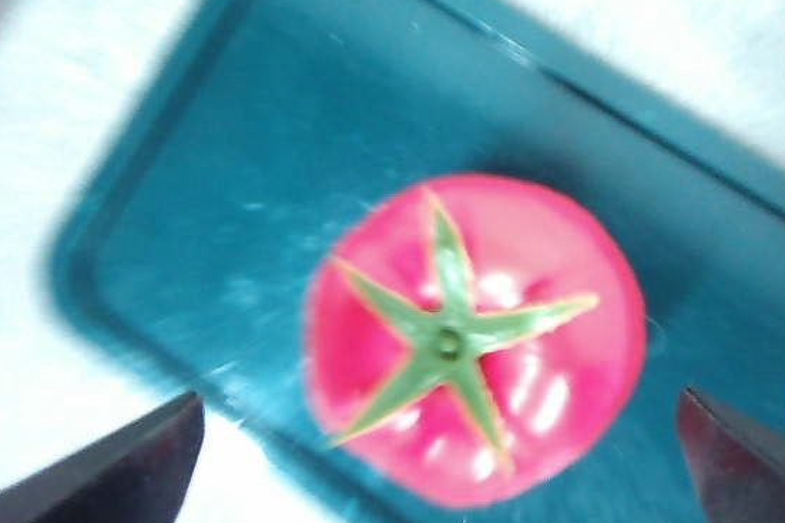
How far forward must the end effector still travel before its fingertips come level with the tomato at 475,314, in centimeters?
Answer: Looking down the gripper's axis, the fingertips are behind the tomato at 475,314 by 1.3 cm.
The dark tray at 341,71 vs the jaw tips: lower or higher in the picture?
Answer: The dark tray at 341,71 is higher in the picture.
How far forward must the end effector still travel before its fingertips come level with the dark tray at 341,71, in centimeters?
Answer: Looking down the gripper's axis, the fingertips are behind the dark tray at 341,71 by 10.5 cm.
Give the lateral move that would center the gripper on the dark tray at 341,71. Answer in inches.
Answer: The lateral move that lines the hand up with the dark tray at 341,71 is 1.3 in to the left.
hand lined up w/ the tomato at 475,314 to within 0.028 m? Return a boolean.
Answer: True
